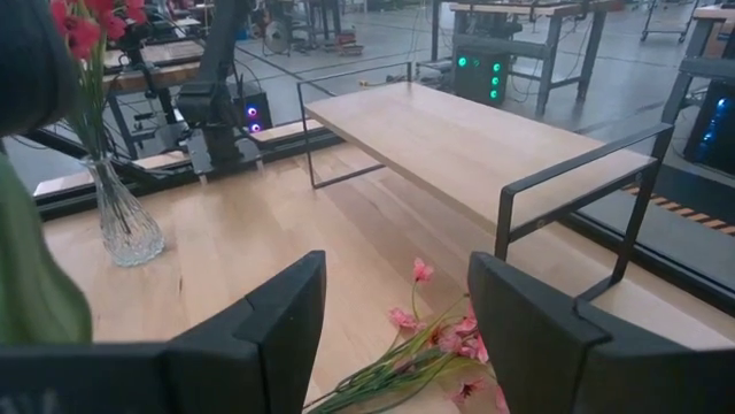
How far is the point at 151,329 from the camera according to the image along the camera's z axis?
0.40m

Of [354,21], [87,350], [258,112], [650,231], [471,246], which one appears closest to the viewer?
[87,350]

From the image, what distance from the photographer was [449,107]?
1.705ft

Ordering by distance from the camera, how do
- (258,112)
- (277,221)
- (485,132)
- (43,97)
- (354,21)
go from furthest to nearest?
(354,21), (258,112), (277,221), (485,132), (43,97)

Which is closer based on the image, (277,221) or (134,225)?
(134,225)

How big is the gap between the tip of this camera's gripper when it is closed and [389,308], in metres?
0.32

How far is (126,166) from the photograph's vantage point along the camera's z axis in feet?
2.09

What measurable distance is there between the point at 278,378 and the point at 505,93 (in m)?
3.87

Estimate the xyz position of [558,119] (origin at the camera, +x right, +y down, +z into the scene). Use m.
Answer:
(1.675, -0.741, 3.237)

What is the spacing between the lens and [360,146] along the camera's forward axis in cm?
44.4

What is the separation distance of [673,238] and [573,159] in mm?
2018

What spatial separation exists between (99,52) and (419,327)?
0.43 metres

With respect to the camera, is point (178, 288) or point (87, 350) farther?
point (178, 288)

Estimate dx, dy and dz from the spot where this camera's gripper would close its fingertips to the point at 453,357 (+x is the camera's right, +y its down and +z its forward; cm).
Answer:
(6.2, 11.1, 20.5)

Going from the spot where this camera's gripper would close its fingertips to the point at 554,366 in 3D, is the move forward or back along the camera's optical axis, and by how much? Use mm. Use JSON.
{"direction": "back", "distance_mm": 42}

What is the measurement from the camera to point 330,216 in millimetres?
574

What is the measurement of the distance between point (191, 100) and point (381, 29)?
4.42 metres

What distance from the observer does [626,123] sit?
3.09m

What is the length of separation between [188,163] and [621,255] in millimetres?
715

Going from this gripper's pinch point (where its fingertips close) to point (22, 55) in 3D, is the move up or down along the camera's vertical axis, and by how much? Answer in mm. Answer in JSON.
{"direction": "up", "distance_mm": 45}

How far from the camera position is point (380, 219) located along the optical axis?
1.835 ft

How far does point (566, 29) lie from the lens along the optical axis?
3.46 m

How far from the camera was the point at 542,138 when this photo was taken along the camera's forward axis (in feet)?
1.34

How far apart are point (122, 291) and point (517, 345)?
0.51 metres

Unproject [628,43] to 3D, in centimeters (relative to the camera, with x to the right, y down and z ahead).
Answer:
(268.8, -164.8, 378.6)

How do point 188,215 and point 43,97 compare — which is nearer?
point 43,97

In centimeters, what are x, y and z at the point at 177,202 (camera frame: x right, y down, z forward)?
(-32.5, -0.2, 63.9)
